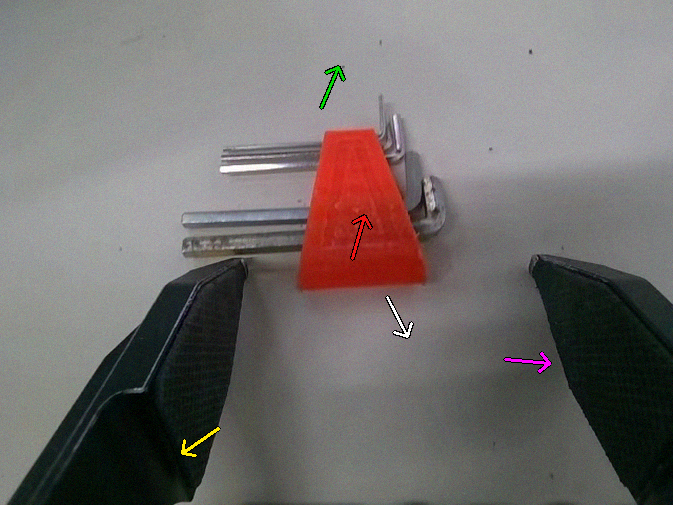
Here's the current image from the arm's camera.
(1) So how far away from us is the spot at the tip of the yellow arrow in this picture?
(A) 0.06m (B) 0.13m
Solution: (A)
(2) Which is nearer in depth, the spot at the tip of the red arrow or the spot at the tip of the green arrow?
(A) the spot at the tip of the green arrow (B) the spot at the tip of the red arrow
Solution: (B)
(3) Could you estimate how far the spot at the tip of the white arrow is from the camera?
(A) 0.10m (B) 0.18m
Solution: (A)
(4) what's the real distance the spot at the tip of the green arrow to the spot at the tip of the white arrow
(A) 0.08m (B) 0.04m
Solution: (A)
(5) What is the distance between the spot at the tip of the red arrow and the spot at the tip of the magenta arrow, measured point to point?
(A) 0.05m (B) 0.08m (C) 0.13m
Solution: (A)
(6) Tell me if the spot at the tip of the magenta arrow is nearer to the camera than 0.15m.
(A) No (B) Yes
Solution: (B)
